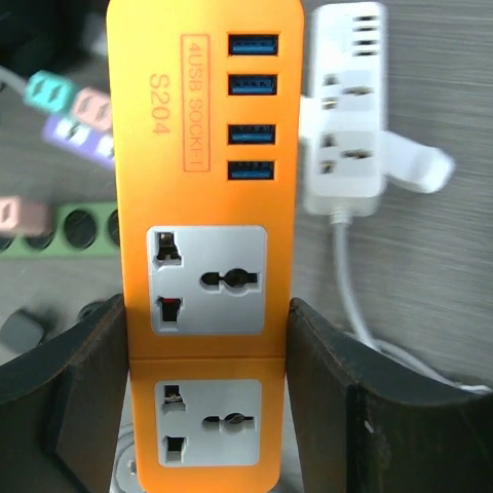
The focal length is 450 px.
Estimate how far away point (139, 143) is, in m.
0.117
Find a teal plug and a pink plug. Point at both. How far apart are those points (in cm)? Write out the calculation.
Teal plug: pixel (49, 92), depth ≈ 35.1 cm
Pink plug: pixel (13, 216), depth ≈ 35.0 cm
Offset across the image ≈ 10.2 cm
Depth offset = 35.1 - 35.0 = 0.1 cm
Total distance = sqrt(offset across the image^2 + depth offset^2) = sqrt(10.2^2 + 0.1^2) = 10.2 cm
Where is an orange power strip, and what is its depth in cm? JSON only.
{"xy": [203, 55], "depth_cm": 11.1}
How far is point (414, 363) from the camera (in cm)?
31.6
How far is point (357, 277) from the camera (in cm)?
33.7
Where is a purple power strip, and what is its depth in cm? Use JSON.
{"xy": [68, 134], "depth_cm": 39.6}
